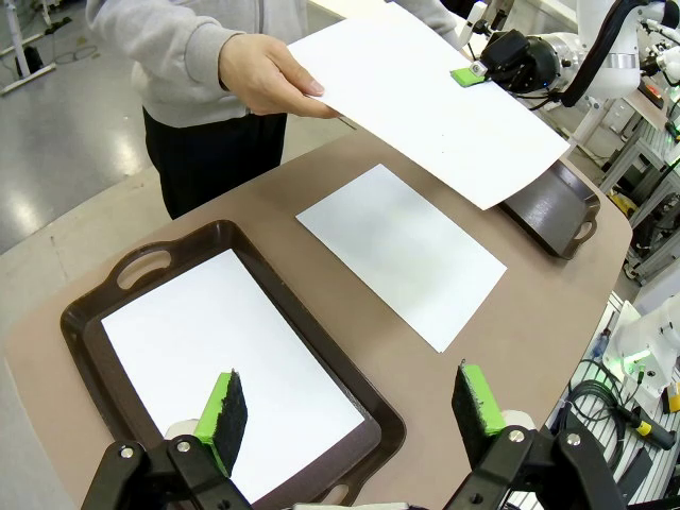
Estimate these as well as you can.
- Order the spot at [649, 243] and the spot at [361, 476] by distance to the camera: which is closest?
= spot at [361, 476]
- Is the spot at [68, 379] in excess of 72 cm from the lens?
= no
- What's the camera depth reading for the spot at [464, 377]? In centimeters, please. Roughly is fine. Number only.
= 12
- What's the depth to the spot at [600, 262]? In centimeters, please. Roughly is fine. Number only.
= 67
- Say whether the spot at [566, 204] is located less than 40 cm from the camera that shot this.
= no
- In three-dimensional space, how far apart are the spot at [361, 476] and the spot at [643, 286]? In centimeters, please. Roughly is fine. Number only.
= 235
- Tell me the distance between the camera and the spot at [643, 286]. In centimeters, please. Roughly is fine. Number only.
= 182
